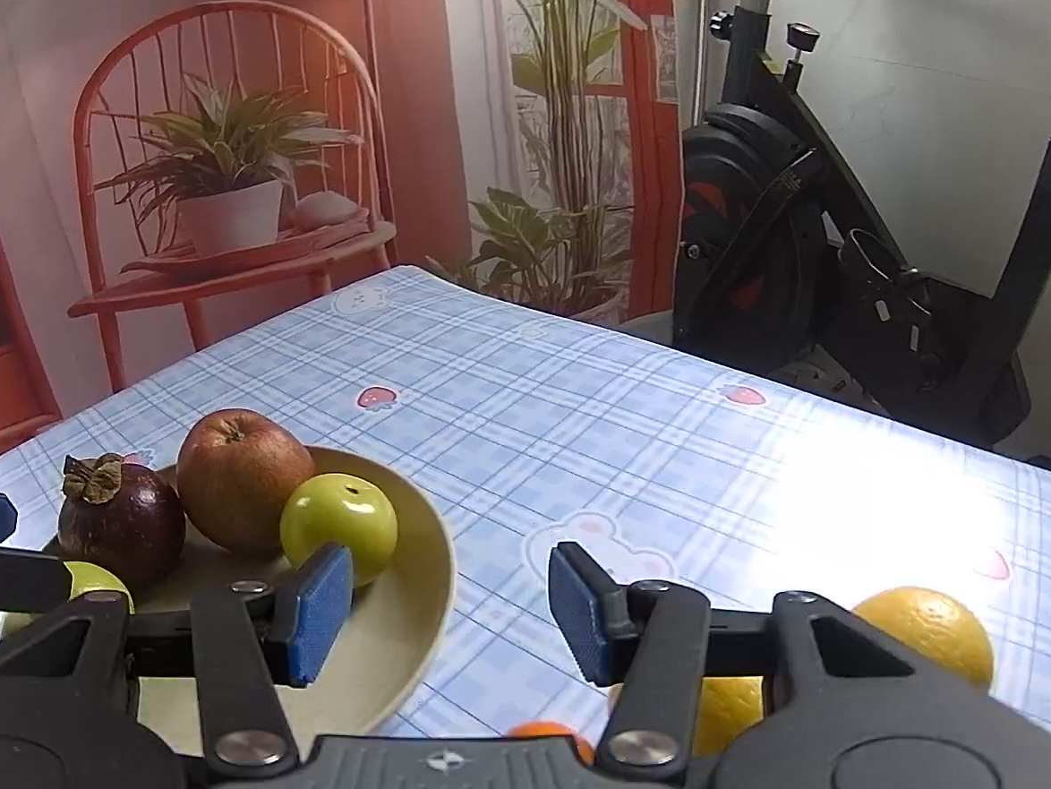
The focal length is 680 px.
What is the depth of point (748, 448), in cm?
32.8
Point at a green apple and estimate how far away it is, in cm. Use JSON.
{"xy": [333, 510], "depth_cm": 25.1}
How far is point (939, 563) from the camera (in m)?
0.23
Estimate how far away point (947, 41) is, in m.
0.78
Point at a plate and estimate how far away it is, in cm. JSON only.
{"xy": [383, 651], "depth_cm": 23.4}
